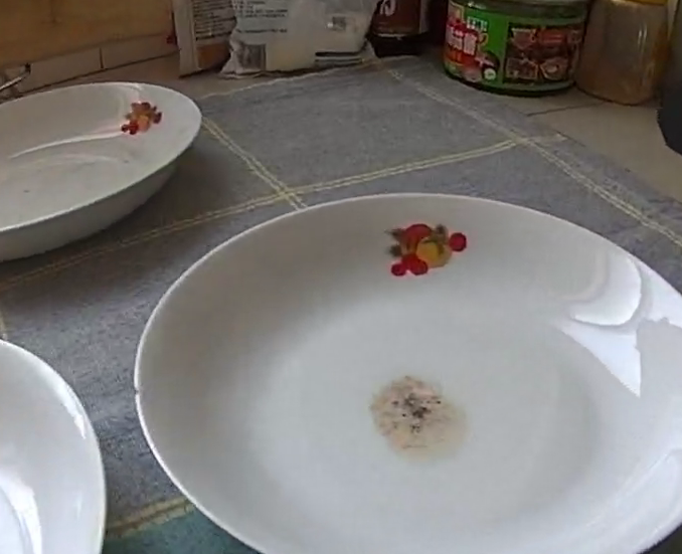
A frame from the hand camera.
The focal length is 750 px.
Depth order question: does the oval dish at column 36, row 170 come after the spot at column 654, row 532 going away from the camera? yes
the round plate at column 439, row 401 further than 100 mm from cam yes
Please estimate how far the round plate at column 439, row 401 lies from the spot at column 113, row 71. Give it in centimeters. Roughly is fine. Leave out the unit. 46
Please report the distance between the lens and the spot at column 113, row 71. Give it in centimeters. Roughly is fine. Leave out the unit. 58
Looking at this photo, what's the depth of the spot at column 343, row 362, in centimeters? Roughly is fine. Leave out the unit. 26
